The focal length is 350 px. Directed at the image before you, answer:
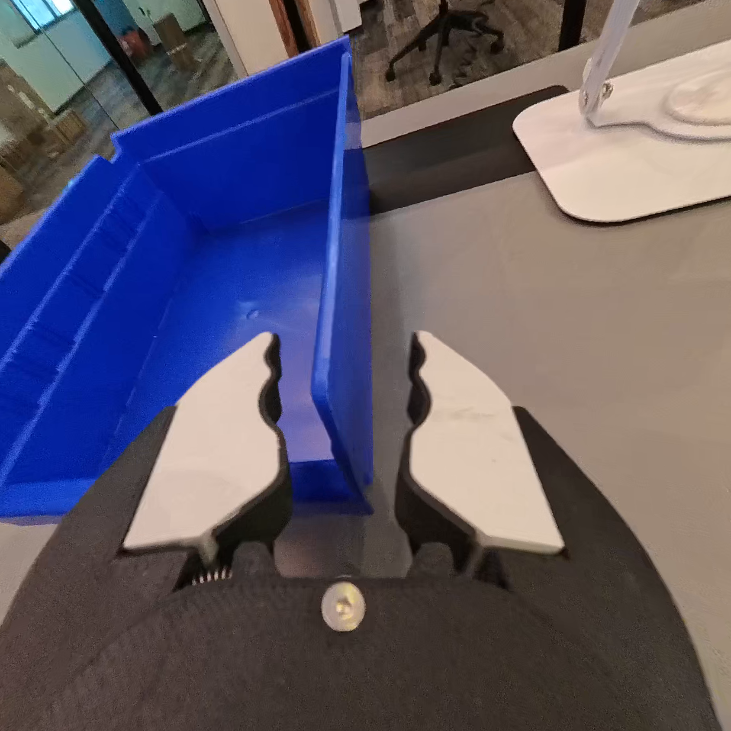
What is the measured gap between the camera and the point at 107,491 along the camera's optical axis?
6.6 cm

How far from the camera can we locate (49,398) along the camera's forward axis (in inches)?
7.69

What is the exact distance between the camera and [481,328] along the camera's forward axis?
0.677 feet

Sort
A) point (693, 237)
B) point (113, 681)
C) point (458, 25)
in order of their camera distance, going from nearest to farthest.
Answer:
point (113, 681) < point (693, 237) < point (458, 25)

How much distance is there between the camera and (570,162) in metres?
0.256

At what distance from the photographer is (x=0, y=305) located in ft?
0.607

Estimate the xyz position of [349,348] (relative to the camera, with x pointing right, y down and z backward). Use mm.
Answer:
(-7, -7, -129)

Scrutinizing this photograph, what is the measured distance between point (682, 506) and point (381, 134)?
388 millimetres

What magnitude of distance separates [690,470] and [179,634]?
0.594 ft

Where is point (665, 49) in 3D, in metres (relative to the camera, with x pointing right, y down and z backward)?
(0.247, -0.263, -0.305)

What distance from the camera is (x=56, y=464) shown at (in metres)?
0.194

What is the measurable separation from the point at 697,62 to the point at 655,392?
290 millimetres

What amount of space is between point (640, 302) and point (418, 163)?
219 mm

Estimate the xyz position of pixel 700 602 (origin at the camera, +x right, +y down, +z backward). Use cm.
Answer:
(11.1, 7.9, -12.4)

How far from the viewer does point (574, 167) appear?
0.252 meters

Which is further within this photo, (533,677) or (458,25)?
(458,25)

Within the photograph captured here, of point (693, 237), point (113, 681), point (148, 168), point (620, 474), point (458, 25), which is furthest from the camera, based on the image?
point (458, 25)

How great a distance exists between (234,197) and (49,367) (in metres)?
0.213

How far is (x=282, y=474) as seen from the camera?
0.071 m

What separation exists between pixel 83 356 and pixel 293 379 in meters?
0.142

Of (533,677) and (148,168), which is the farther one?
(148,168)

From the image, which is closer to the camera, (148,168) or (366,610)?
(366,610)

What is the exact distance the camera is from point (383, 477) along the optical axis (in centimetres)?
17.4
